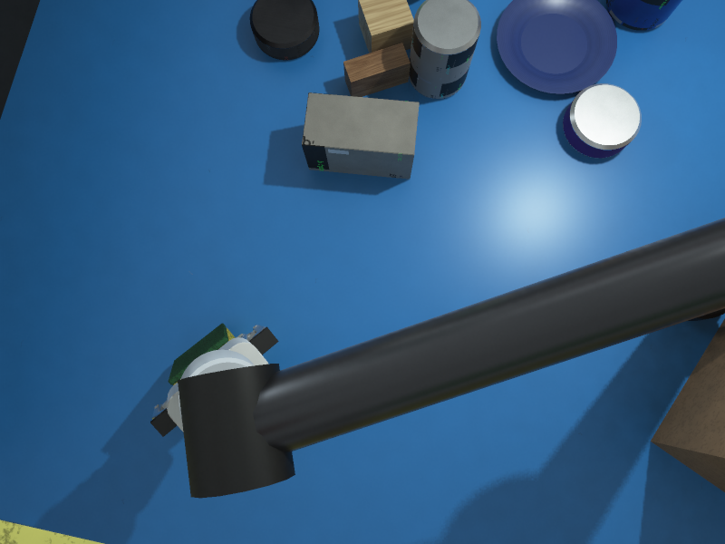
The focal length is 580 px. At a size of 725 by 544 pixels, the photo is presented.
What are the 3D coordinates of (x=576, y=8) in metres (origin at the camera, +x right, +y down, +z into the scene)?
(0.275, -0.337, 0.741)

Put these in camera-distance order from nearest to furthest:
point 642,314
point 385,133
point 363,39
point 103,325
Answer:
point 642,314 → point 385,133 → point 103,325 → point 363,39

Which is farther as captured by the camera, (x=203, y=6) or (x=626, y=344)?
(x=203, y=6)

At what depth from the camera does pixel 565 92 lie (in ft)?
2.35

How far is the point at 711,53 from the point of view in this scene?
2.419 ft

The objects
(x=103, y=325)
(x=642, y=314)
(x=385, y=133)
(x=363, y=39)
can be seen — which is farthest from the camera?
(x=363, y=39)

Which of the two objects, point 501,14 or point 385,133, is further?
point 501,14

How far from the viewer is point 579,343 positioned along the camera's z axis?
0.32 m

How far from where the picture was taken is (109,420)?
0.67 m

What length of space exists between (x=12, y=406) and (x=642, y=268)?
68.4 cm

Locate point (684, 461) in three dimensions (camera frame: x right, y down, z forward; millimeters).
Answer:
(354, 208, 635)

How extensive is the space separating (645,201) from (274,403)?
565 millimetres

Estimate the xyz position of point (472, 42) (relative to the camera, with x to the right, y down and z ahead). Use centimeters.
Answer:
(12.0, -25.0, 62.9)

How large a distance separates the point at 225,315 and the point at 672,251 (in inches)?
19.78

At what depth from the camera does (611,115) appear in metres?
0.69

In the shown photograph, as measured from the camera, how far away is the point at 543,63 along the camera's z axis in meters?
0.73

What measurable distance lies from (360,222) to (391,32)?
0.23m

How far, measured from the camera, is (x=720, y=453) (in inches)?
20.61

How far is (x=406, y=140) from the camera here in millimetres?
640

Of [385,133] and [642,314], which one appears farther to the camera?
[385,133]

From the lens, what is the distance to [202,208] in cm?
71.3

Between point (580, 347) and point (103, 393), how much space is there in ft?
1.83

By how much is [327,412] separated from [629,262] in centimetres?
19.0
